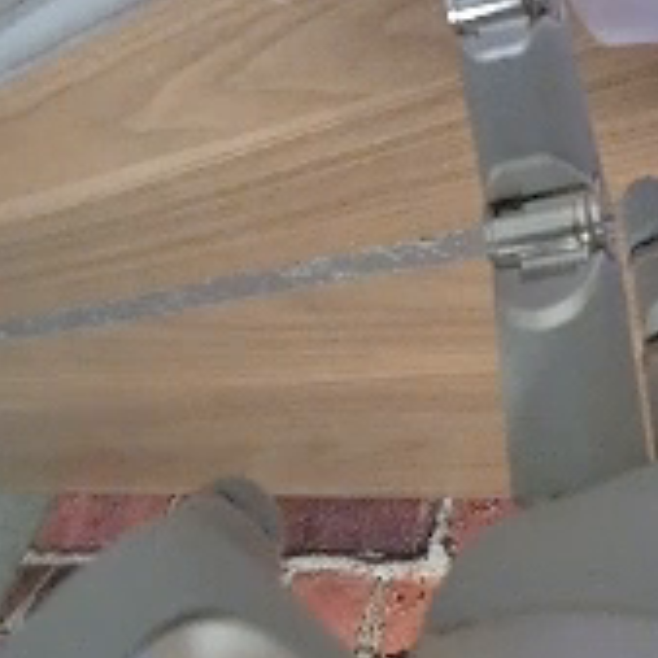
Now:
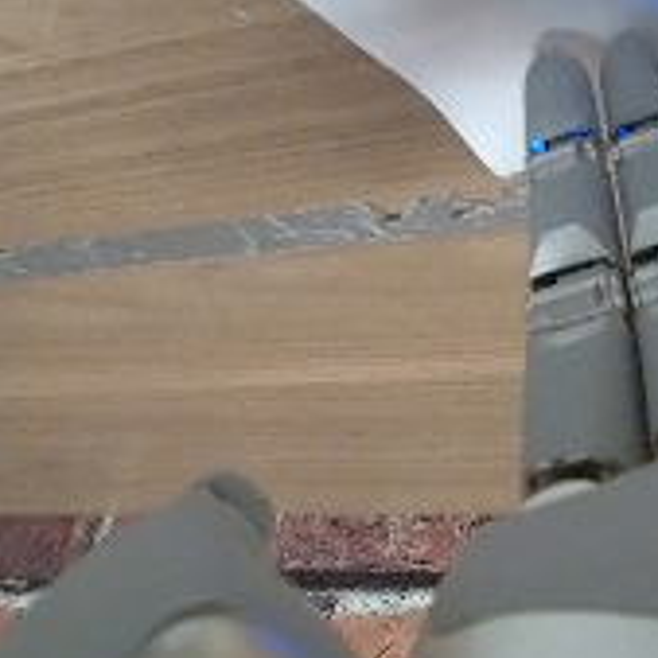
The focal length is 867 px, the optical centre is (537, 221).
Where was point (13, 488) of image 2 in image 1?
[375, 469]
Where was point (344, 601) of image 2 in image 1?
out of view
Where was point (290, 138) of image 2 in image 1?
out of view
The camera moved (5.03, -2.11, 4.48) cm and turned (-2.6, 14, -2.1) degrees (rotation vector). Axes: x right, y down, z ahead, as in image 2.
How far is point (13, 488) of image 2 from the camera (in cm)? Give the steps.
Match in image 1: (375, 469)
Lens distortion: small, but non-square pixels can throw off triangulation
Estimated depth: about 50.6 cm
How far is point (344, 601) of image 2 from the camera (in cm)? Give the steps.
Match in image 1: out of view, so can't triangulate
Estimated depth: about 47.7 cm
